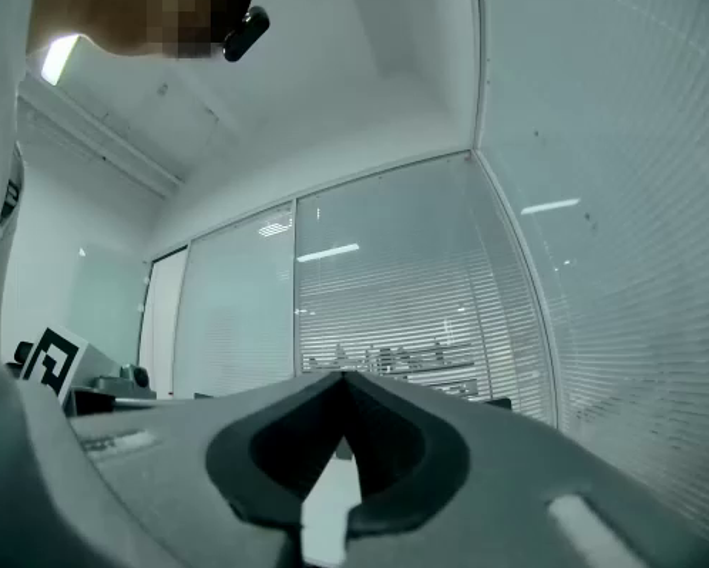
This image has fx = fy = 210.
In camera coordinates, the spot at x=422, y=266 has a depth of 1.03 metres.
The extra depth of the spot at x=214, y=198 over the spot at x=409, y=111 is 0.43 metres.
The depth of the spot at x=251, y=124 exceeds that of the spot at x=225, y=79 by 0.51 metres.
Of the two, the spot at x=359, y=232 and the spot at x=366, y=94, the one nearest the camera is the spot at x=359, y=232.
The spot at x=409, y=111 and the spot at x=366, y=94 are 0.53 metres apart.
